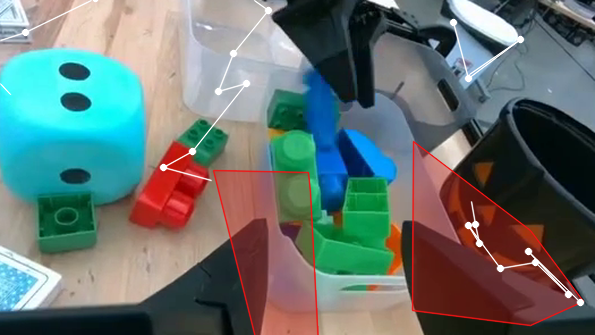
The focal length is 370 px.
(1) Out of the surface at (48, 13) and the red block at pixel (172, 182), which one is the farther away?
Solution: The surface at (48, 13)
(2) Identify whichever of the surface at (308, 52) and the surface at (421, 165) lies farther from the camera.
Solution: The surface at (421, 165)
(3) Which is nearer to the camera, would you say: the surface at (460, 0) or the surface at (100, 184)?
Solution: The surface at (100, 184)
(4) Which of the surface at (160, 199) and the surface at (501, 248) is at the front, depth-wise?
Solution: The surface at (160, 199)
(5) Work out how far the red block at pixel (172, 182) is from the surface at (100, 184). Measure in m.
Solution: Around 0.05 m
